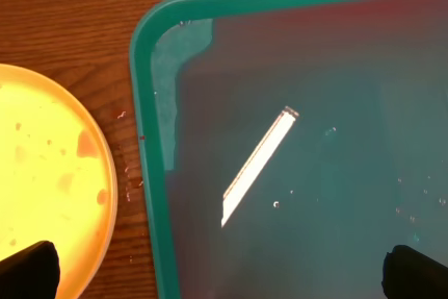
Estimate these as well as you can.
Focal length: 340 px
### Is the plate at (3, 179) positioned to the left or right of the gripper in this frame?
left

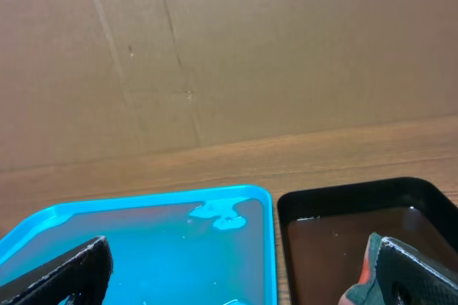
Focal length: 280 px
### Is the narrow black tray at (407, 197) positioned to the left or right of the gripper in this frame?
right

